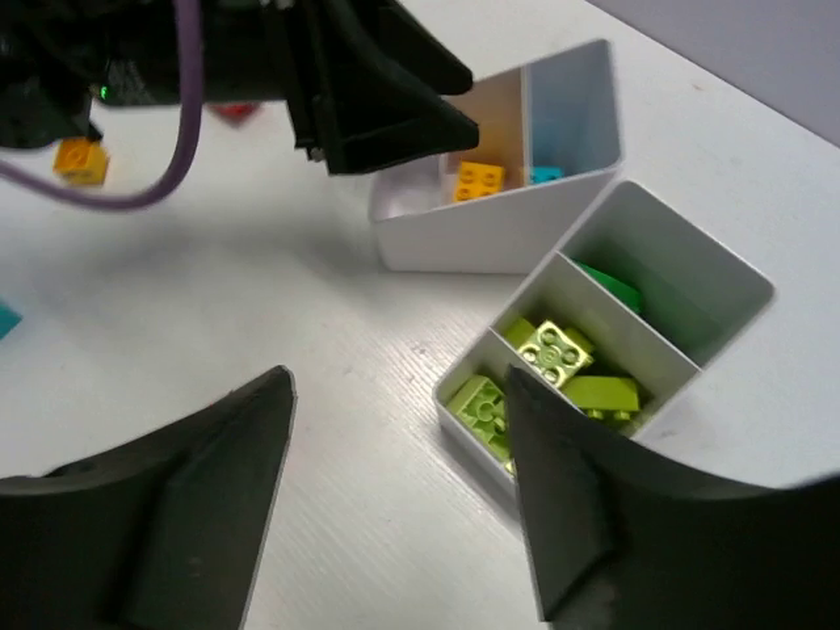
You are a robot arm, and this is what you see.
<question>Which side of the image, right or left, is nearer to the legos located at (x=551, y=348)?
A) left
B) right</question>
<answer>B) right</answer>
<question>Measuring sideways from the green brick located at (x=612, y=284), which edge of the frame, left or right, could a ruler reach in the shortest distance?
A) left
B) right</question>
<answer>B) right</answer>
<question>Reading the photo right to left like a line of Arabic text, do you come to the green brick located at (x=612, y=284) after or before the photo's centre?
A) before
B) after</question>
<answer>A) before</answer>
